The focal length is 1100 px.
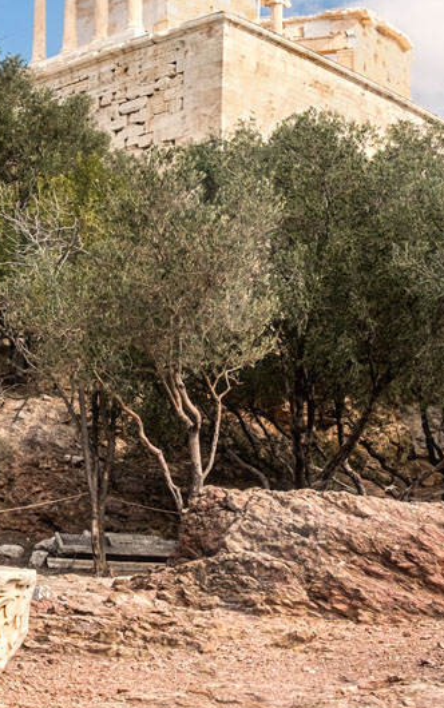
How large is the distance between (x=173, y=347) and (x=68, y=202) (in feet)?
18.0

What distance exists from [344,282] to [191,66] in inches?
466

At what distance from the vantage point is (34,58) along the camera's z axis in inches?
1285

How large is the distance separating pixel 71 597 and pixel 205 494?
190 centimetres

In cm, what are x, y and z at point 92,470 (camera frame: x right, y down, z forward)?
(-157, 143, 1332)

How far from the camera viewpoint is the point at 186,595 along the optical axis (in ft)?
28.6

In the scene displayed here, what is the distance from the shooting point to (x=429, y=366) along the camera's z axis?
14.5 metres

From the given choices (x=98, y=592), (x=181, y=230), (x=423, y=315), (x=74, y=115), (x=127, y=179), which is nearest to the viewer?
(x=98, y=592)

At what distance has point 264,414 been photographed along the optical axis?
1687 cm

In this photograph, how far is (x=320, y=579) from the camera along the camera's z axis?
8673mm

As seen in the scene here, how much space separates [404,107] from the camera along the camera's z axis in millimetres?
29681

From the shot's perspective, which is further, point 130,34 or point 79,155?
point 130,34

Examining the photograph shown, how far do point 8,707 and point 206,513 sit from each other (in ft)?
13.2

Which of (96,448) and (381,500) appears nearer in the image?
(381,500)

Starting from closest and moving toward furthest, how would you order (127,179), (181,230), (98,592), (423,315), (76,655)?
(76,655)
(98,592)
(181,230)
(423,315)
(127,179)

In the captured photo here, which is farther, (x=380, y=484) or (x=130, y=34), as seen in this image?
(x=130, y=34)

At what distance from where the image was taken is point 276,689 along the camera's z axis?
6.36m

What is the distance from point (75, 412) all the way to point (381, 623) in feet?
21.3

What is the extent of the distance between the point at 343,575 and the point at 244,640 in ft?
4.20

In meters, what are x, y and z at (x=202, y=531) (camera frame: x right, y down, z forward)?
(-0.17, 1.56, 9.62)

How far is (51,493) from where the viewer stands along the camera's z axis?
15670 millimetres

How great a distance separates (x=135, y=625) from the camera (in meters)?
7.81

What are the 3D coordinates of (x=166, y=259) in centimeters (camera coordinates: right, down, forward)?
(-61, -103, 1211)
